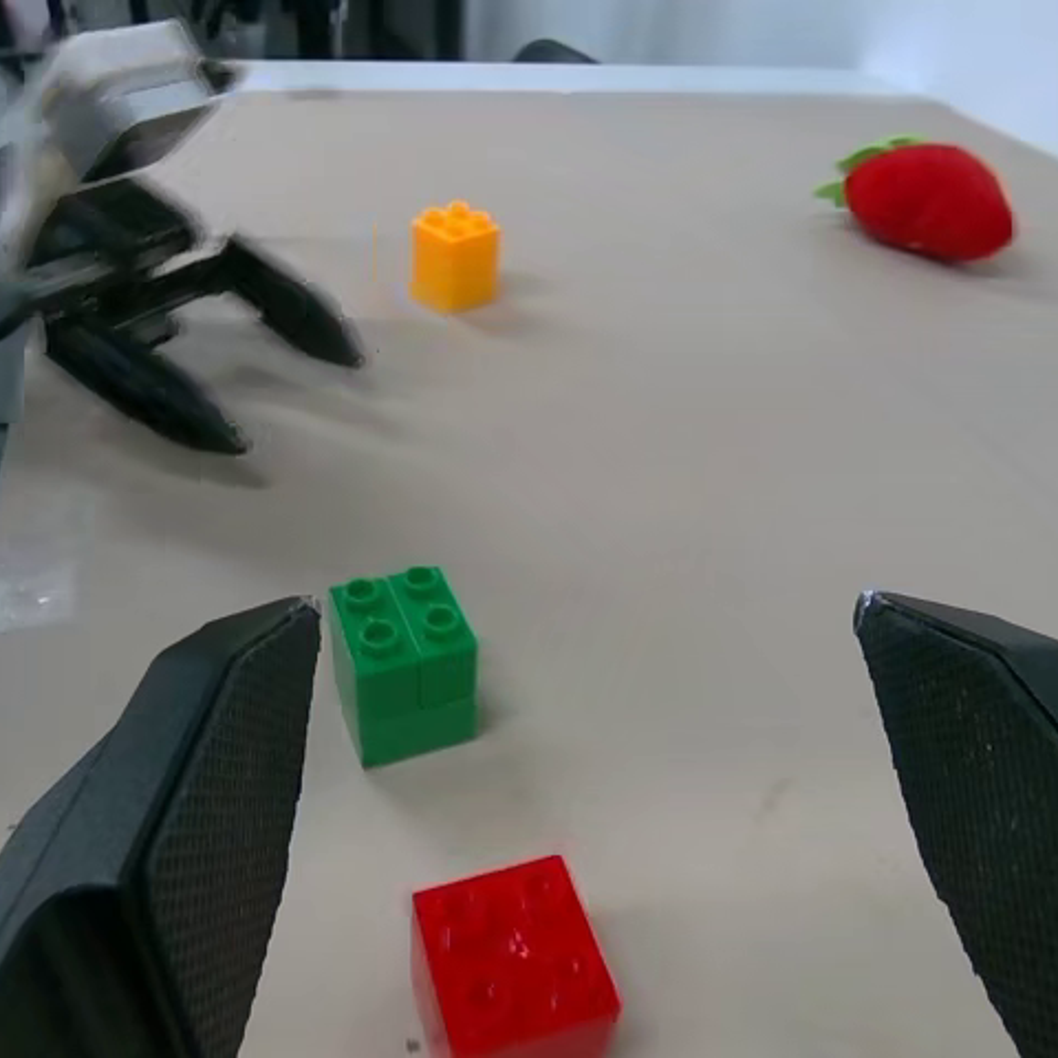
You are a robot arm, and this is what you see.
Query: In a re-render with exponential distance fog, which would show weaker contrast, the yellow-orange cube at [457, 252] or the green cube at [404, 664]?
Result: The yellow-orange cube.
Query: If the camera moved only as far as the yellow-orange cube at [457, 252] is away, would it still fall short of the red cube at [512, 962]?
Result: No.
